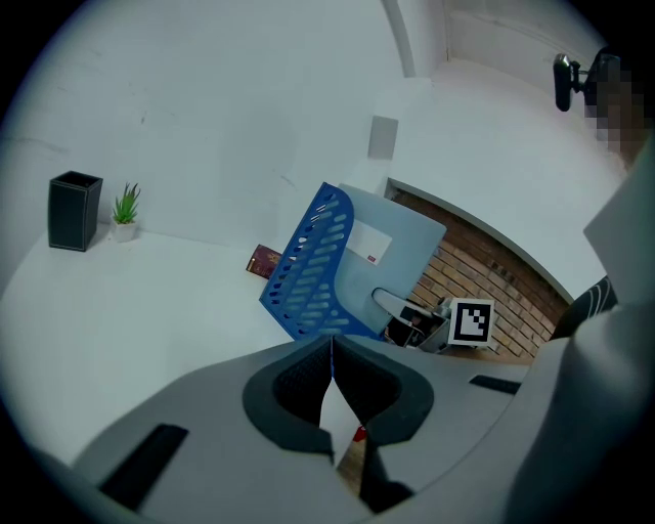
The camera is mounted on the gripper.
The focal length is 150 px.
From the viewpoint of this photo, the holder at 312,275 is 279 millimeters away.
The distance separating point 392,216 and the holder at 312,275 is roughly 180 millimeters.
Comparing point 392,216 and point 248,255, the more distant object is point 248,255.
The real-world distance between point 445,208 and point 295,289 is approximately 824 millimeters.
